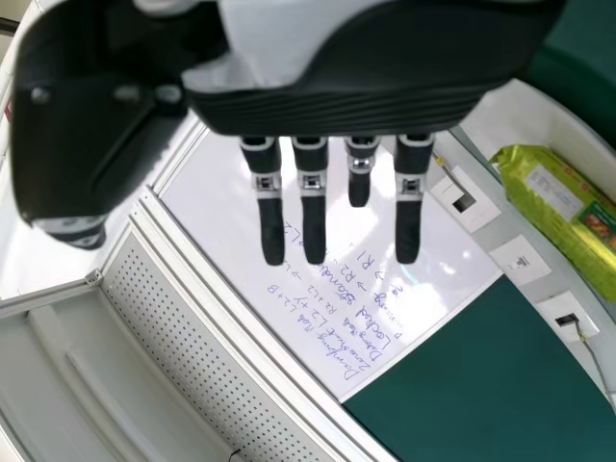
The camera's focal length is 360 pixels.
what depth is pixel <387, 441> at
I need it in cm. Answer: It's about 73.2 cm away.
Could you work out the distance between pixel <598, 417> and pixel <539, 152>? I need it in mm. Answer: Roughly 724 mm in a straight line.
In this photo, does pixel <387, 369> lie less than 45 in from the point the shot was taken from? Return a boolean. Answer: true
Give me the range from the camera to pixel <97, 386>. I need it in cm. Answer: 68.4 cm.
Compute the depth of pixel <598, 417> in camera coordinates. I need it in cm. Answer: I'd say 58.9 cm.
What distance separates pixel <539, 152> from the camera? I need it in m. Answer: Close to 0.233 m.
